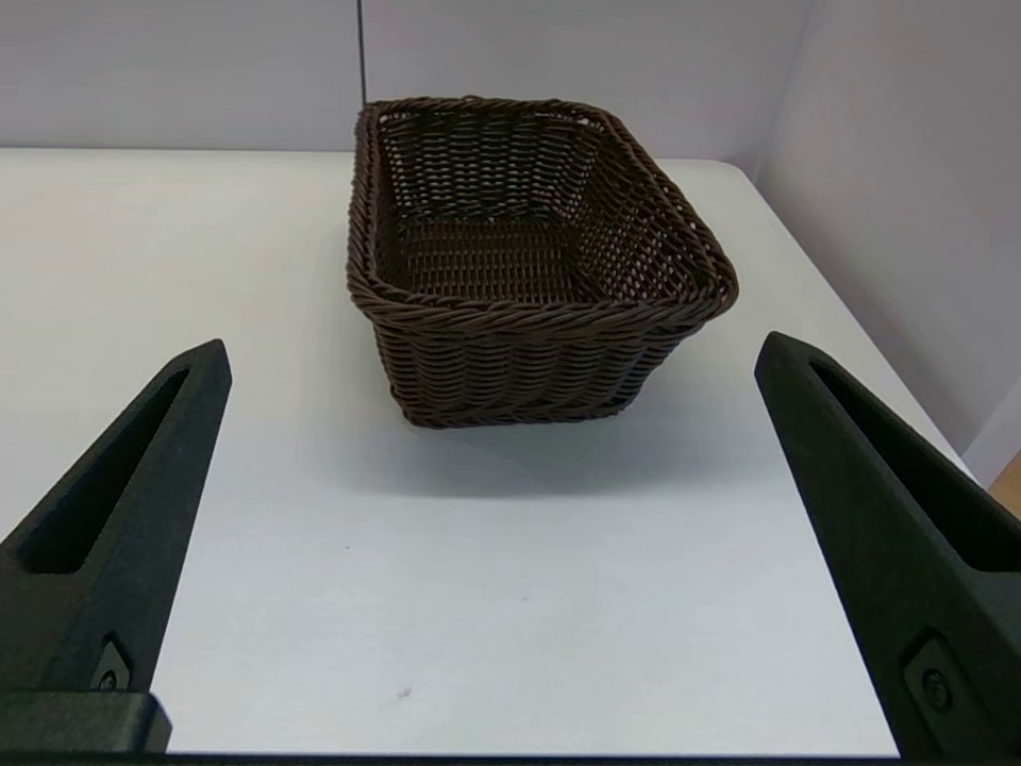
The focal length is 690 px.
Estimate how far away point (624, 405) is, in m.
0.388
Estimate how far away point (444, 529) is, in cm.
33.6
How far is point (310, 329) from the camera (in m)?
0.466
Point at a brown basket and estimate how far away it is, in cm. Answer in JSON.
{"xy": [538, 267], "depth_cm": 52.4}
